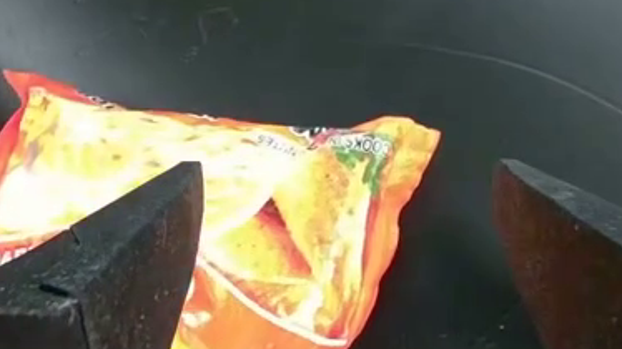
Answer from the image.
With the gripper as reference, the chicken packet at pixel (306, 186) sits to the left.
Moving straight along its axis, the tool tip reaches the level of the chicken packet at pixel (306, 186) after 3.1 cm.
